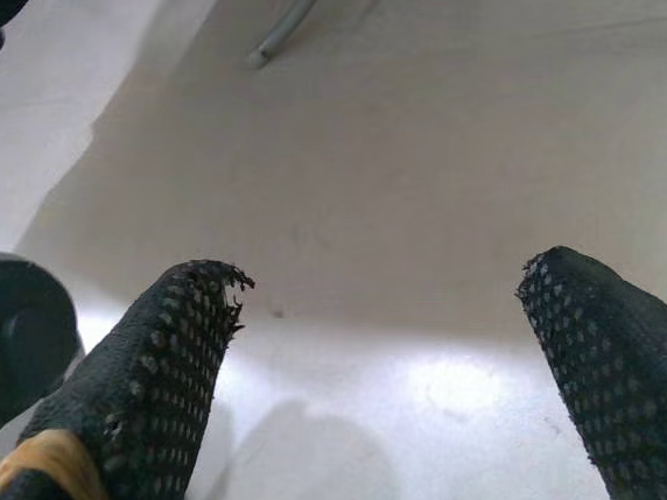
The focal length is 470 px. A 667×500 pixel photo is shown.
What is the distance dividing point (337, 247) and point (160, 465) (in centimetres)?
44.1

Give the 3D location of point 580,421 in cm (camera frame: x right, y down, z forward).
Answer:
(4.1, 2.8, 7.7)

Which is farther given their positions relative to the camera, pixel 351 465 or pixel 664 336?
pixel 351 465

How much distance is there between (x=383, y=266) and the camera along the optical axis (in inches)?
18.71

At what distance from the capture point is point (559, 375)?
0.276 ft

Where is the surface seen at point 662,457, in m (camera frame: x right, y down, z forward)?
(0.042, 0.027, 0.060)

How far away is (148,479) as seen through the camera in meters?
0.061

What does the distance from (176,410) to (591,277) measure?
0.231 ft

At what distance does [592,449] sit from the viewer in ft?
0.242

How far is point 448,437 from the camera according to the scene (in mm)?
389

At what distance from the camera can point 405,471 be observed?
38.8 centimetres

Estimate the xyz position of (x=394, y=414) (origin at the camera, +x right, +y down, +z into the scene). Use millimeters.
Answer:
(54, 144, 412)

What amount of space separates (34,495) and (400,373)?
39.6 cm

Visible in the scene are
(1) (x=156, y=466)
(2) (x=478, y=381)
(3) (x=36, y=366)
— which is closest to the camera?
(1) (x=156, y=466)

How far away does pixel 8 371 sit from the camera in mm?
255

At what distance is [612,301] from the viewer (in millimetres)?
73

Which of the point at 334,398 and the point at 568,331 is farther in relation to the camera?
the point at 334,398

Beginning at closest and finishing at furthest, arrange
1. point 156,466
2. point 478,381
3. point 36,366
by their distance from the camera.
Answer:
1. point 156,466
2. point 36,366
3. point 478,381

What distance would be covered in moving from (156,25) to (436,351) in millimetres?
710

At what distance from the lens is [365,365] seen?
440mm

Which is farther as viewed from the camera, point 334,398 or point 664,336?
point 334,398

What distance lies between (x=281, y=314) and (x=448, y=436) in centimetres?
20.1

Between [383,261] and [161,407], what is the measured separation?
41.9 cm
